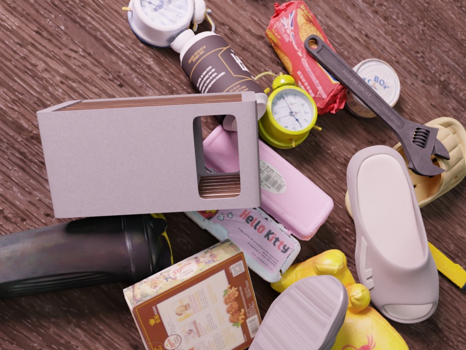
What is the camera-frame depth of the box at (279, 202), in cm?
67.1
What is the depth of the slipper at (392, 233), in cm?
68.3
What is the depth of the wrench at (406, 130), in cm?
69.7
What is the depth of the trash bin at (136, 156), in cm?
57.6
